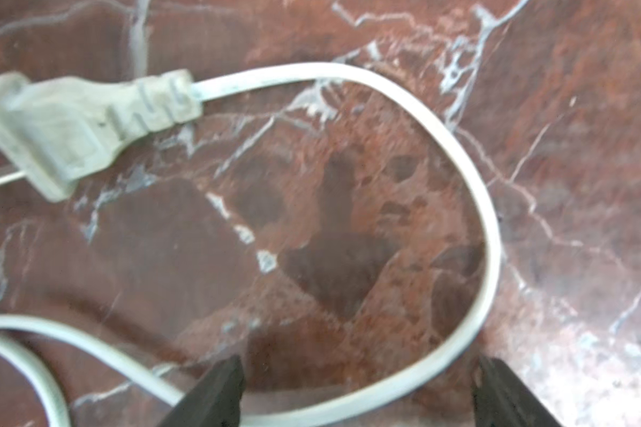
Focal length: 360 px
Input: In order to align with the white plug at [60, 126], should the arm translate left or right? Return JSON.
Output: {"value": "left"}
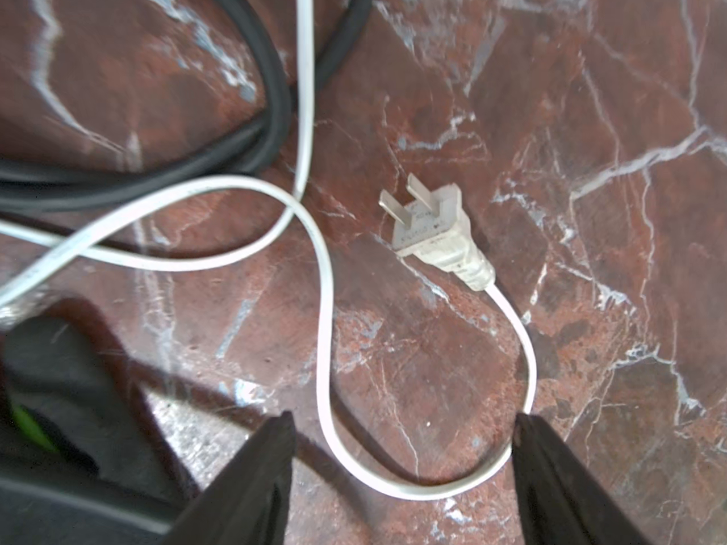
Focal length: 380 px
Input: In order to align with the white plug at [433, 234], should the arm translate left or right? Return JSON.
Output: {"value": "right"}
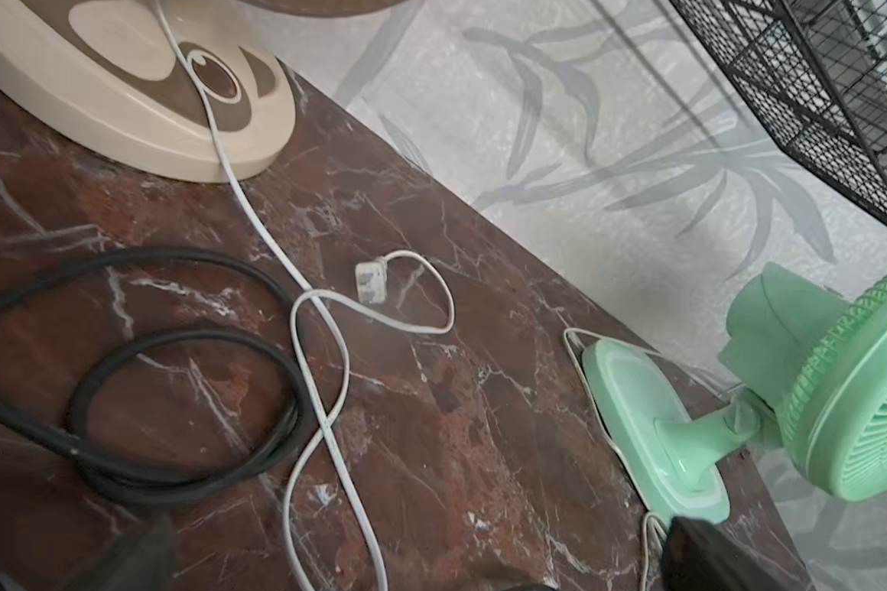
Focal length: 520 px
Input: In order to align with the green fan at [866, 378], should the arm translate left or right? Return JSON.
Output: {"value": "right"}
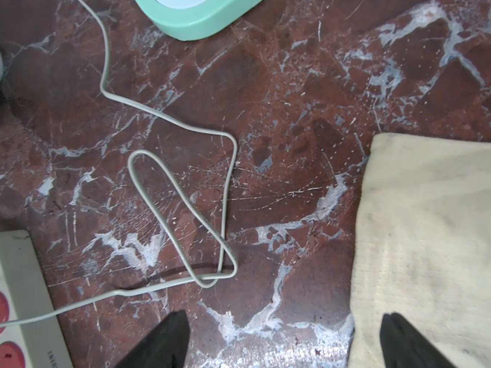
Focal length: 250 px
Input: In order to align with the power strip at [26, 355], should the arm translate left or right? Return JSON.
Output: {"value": "left"}
